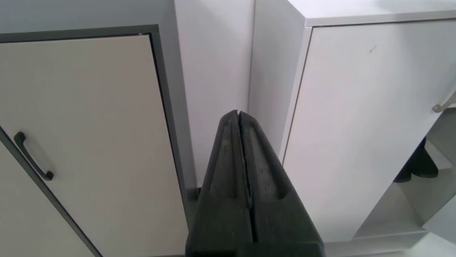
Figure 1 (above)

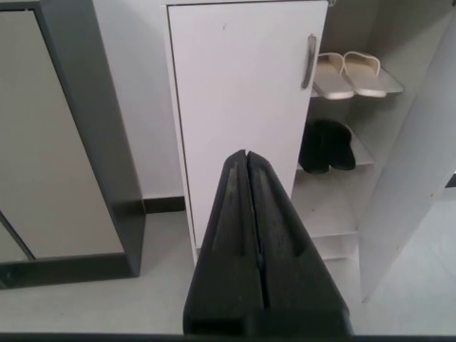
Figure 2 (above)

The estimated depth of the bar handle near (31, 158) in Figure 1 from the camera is 39.9 cm.
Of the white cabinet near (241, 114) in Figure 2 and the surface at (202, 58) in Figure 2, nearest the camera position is the surface at (202, 58) in Figure 2.
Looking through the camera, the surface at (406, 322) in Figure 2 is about 90.7 cm away.
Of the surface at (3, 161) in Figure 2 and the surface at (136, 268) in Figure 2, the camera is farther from the surface at (136, 268) in Figure 2.
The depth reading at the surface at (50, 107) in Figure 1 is 35.3 cm.
